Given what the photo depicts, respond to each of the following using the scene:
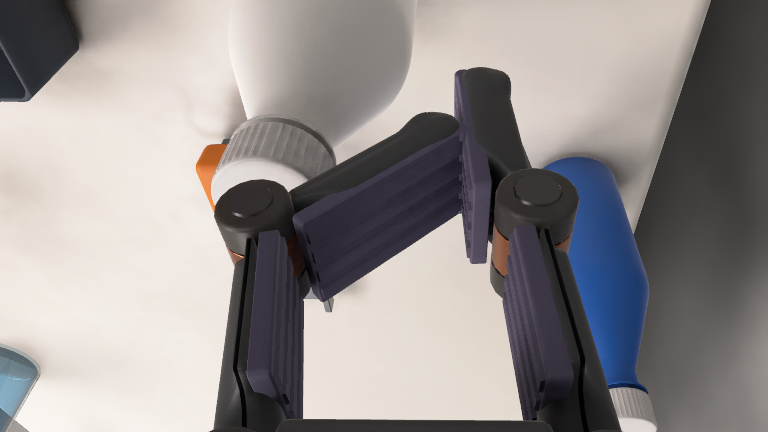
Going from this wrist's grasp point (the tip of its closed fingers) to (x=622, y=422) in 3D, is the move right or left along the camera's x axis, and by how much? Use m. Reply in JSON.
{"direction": "right", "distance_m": 0.105}

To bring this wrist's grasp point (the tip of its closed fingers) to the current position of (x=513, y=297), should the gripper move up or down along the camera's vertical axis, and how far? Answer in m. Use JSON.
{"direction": "down", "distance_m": 0.032}

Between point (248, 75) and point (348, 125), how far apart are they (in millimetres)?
35

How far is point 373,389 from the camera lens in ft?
2.080

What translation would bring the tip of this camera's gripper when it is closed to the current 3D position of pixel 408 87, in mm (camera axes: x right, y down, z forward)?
(7, -64, 214)

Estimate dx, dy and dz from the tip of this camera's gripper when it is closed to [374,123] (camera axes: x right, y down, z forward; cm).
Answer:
(-1.5, -4.5, 23.6)

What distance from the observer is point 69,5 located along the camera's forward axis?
0.329m

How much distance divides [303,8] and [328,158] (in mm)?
55

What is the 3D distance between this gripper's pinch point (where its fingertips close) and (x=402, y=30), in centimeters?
7.8

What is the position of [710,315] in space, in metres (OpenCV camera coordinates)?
(0.605, 0.184, 1.016)

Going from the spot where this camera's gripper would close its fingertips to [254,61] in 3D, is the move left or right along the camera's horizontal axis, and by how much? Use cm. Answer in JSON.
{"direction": "left", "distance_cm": 5.0}

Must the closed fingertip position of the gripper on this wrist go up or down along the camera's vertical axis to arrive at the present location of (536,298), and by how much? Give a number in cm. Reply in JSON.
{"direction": "down", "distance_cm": 3.0}

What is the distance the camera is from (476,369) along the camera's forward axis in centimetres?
58.4

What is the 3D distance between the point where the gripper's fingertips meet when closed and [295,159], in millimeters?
33

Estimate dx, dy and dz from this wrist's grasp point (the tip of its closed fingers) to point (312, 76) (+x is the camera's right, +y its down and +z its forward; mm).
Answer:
(-30, -25, 32)

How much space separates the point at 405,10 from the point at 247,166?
97 mm

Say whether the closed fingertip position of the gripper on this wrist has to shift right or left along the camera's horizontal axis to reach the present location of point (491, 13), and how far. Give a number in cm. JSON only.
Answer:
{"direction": "right", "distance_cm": 5.2}

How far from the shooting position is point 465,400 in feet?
2.081

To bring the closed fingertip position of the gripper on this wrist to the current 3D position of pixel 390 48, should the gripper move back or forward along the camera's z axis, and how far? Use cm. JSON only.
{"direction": "forward", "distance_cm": 5.5}

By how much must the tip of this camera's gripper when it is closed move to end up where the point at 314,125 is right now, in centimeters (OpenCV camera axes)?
(-2.9, -0.9, 2.4)
